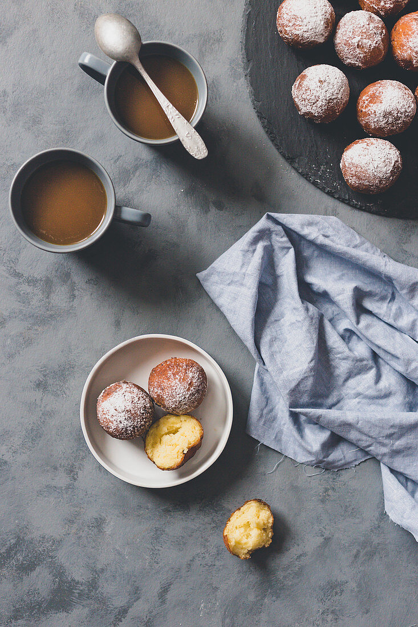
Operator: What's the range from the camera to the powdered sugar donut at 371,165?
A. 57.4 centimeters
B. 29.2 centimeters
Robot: A
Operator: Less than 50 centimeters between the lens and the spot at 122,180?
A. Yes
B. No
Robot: B
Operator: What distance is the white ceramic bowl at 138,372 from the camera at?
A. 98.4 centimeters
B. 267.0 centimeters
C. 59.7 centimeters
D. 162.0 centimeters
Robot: C
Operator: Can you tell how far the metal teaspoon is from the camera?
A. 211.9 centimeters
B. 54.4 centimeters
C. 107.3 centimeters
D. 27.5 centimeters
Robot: B
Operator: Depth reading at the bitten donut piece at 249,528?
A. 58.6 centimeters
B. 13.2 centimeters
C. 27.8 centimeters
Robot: A
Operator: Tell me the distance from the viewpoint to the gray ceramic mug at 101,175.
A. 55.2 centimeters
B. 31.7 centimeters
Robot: A
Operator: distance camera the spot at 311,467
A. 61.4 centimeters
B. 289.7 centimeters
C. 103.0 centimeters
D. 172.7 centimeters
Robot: A
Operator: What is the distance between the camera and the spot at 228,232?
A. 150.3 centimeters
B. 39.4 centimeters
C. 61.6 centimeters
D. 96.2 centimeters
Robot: C
